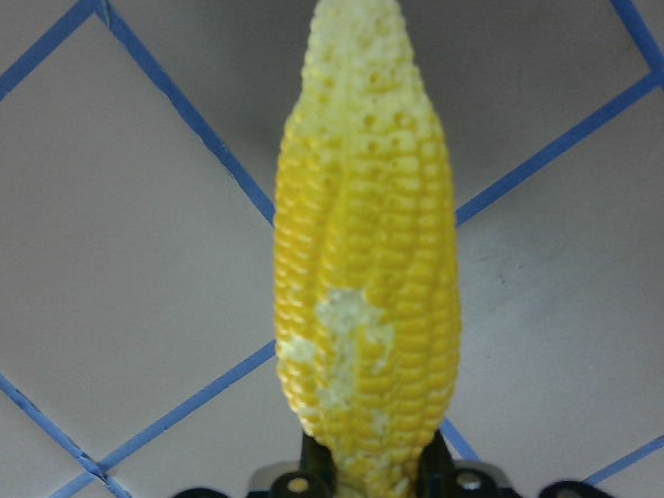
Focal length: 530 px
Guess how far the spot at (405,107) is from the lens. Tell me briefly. Somewhere near 11.0 cm.
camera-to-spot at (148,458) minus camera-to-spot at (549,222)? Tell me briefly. Around 5.9 cm, I think.
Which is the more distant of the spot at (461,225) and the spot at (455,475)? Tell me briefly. The spot at (461,225), it's more distant.
